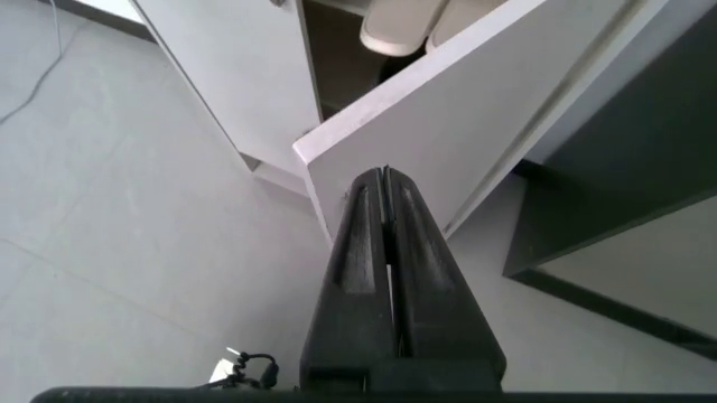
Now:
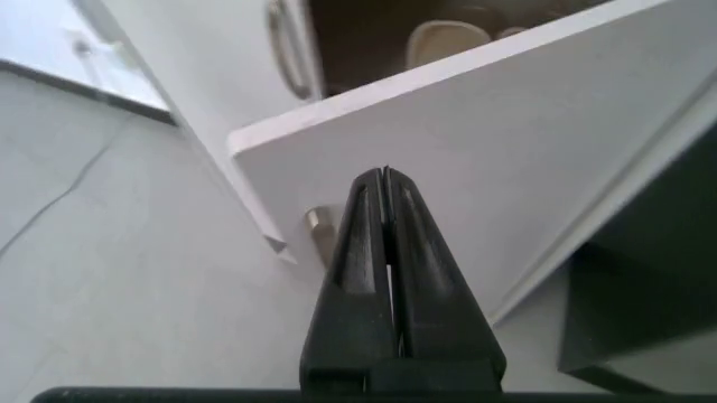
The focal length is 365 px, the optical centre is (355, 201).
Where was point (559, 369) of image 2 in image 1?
[503, 275]
